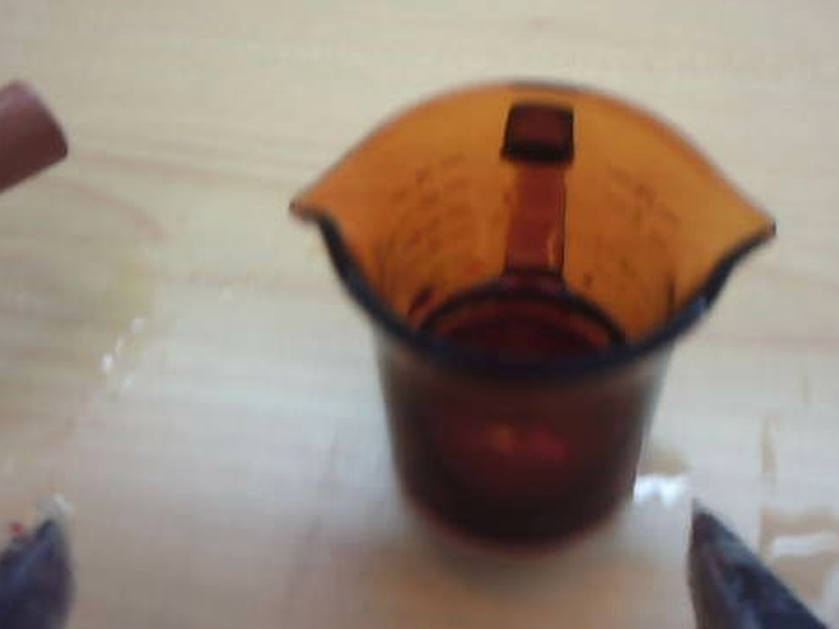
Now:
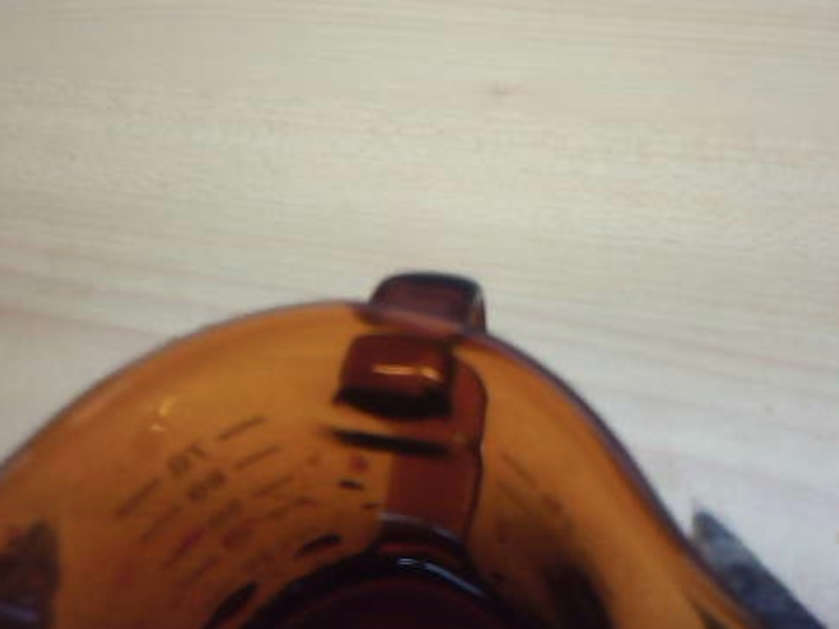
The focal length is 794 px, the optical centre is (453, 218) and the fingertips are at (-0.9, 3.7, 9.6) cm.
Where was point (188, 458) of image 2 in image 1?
[425, 174]
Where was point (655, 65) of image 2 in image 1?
[655, 6]
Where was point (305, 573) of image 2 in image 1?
[461, 287]
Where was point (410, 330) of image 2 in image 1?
[549, 99]
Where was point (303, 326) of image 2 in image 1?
[486, 96]
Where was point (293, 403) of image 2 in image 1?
[479, 147]
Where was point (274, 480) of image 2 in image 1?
[459, 207]
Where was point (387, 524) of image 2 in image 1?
[510, 259]
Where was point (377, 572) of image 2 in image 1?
[503, 296]
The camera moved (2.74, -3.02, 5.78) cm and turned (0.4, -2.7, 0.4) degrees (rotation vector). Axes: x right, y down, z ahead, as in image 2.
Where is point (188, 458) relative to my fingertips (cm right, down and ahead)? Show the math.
In image 1: (425, 174)
Lens distortion: small
Corrected for the turn = (425, 174) rotated by (-0.4, 2.7, -0.4) degrees = (462, 180)
Disparity in y = 180 - 458 = -278 px
Pixels from centre = 180 - 218 = -38 px
Depth = (focal length · move down - pixels from centre · move ahead) / disparity = (794 · (-3.02) - (-38) · 5.78) / (-278) = (-2397.88 - (-219.64)) / (-278) = -2178.24 / (-278) = 7.8 cm
Right of the camera = (x - centre x) · depth / focal length = (188 - 453) · 7.8 / 794 = -2.6 cm
Down from the camera = (y - centre y) · depth / focal length = (458 - 218) · 7.8 / 794 = 2.4 cm
Offset = (right, down, depth) - fingertips = (-2.6, 2.4, 7.8) - (-0.9, 3.7, 9.6) = (-1.7, -1.3, -1.8) cm
If I closed now, would that point be between the fingertips? no
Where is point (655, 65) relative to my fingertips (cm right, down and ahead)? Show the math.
In image 1: (655, 6)
Lens distortion: small
Corrected for the turn = (655, 6) rotated by (-0.4, 2.7, -0.4) degrees = (693, 8)
Disparity in y = 8 - 65 = -57 px
Pixels from centre = 8 - 218 = -210 px
Depth = (focal length · move down - pixels from centre · move ahead) / disparity = (794 · (-3.02) - (-210) · 5.78) / (-57) = (-2397.88 - (-1213.8)) / (-57) = -1184.08 / (-57) = 20.8 cm
Right of the camera = (x - centre x) · depth / focal length = (655 - 453) · 20.8 / 794 = 5.3 cm
Down from the camera = (y - centre y) · depth / focal length = (65 - 218) · 20.8 / 794 = -4.0 cm
Offset = (right, down, depth) - fingertips = (5.3, -4.0, 20.8) - (-0.9, 3.7, 9.6) = (6.2, -7.7, 11.2) cm
If I closed now, would that point be between the fingertips? no
